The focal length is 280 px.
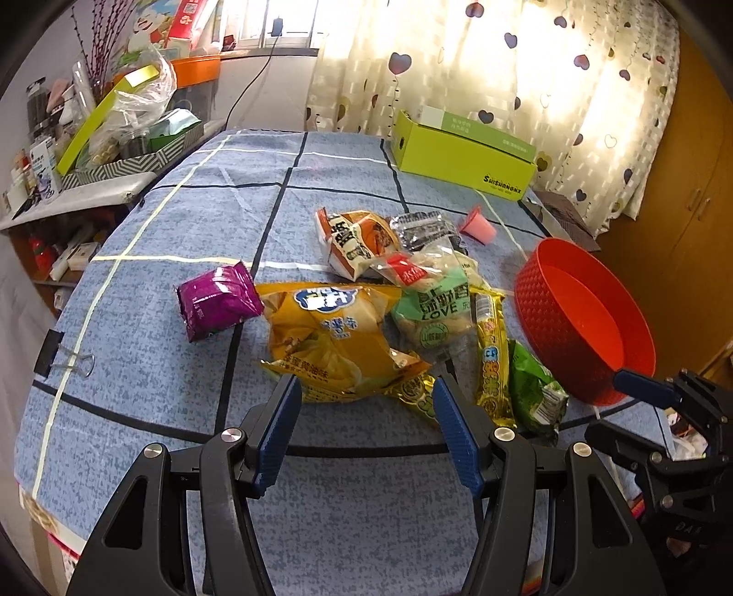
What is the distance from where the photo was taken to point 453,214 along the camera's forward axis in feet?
1.233

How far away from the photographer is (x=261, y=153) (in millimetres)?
415

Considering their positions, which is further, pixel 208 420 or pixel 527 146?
pixel 527 146

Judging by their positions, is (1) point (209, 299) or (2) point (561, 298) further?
(2) point (561, 298)

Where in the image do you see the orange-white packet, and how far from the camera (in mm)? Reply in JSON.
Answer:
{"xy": [353, 243], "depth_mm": 211}

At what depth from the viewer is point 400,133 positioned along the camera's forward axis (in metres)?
0.464

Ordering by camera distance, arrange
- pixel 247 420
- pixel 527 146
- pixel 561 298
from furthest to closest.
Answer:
pixel 527 146, pixel 561 298, pixel 247 420

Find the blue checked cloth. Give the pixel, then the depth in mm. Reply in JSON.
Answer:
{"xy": [151, 257], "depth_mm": 222}

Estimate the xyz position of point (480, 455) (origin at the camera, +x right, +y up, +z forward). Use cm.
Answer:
(3.3, -4.2, 6.7)

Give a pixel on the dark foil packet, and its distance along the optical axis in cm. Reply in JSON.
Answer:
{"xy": [426, 229], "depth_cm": 30.1}

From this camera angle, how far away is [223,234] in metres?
0.260

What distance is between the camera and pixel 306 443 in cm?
15.6

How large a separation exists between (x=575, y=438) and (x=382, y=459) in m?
0.180

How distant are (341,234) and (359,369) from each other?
113mm

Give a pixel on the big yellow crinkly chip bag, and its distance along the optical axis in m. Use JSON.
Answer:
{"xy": [330, 339], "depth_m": 0.163}

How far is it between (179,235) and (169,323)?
4.68 inches

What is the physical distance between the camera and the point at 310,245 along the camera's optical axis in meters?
0.274

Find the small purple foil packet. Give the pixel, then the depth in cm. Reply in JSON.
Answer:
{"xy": [216, 305], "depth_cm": 17.8}

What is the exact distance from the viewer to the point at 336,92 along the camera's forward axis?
1.841 feet

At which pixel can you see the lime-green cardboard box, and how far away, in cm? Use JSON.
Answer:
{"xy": [463, 151], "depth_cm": 42.2}

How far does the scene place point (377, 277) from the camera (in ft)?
0.697

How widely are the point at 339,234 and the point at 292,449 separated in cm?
16.0

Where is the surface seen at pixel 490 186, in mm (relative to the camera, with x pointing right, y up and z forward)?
(247, 237, 474)
